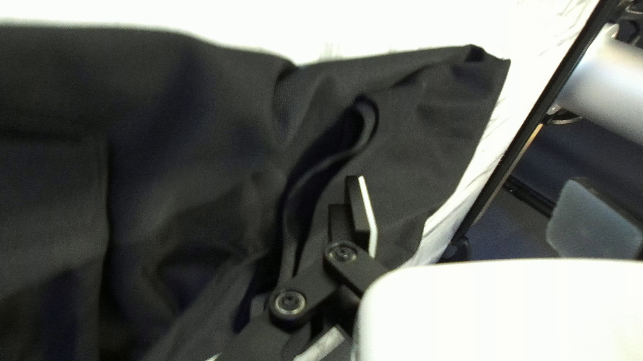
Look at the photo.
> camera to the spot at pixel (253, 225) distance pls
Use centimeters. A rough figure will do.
Its depth is about 19cm.
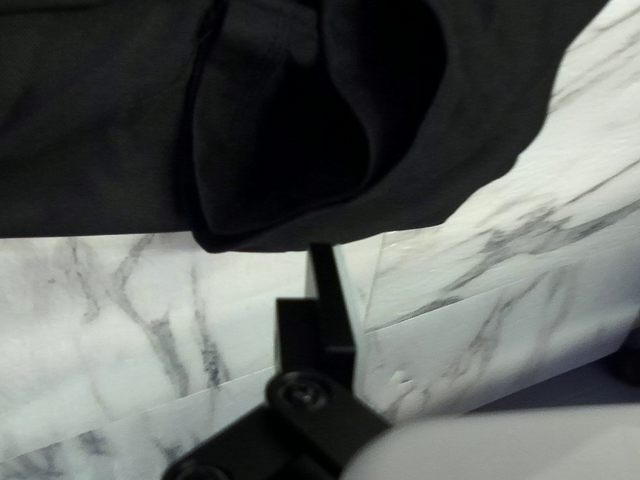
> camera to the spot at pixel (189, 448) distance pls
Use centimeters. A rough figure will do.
Its depth is about 41cm.
